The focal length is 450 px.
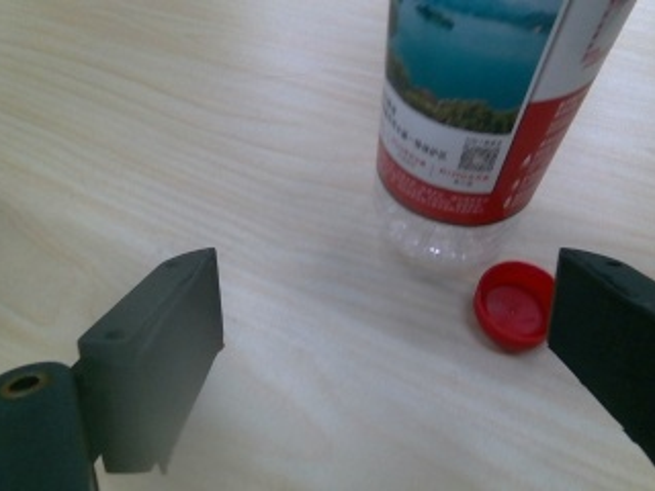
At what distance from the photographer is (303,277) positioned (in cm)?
19.0

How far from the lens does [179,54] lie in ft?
0.928

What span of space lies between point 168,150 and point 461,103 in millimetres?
170

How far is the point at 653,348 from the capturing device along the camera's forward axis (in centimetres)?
6.9

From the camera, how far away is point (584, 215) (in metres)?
0.196

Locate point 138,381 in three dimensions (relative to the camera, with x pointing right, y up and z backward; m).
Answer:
(-0.027, -0.020, -0.066)

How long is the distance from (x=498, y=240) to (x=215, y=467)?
0.438 feet

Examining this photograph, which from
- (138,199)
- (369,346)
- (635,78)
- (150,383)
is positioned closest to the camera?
(150,383)

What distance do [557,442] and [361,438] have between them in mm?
67

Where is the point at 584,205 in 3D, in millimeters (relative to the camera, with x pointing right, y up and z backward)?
(118, 18, -199)

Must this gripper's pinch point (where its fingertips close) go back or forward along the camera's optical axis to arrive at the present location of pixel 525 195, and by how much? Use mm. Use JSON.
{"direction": "forward", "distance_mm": 35}

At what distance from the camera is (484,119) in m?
0.115

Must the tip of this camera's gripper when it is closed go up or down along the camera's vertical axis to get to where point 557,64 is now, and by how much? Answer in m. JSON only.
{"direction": "up", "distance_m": 0.049}

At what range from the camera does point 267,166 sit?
8.87 inches

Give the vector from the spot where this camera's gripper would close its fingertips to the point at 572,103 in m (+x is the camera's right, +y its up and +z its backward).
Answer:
(0.051, 0.044, -0.003)

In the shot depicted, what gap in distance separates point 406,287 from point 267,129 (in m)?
0.117

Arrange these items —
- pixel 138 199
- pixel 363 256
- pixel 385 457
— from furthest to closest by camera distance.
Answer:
pixel 138 199 → pixel 363 256 → pixel 385 457

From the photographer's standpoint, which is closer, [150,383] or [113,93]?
[150,383]

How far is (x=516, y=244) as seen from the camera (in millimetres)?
191

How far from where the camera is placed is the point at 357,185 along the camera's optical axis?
215 millimetres

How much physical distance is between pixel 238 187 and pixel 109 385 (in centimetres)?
16.2

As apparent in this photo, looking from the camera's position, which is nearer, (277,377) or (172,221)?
(277,377)

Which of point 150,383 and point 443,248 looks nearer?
point 150,383

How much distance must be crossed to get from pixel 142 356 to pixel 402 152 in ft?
0.326

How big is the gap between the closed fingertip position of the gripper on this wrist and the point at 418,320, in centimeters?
7.2

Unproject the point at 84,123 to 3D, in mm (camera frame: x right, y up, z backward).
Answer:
(-135, 68, -252)

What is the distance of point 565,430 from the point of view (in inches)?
5.92
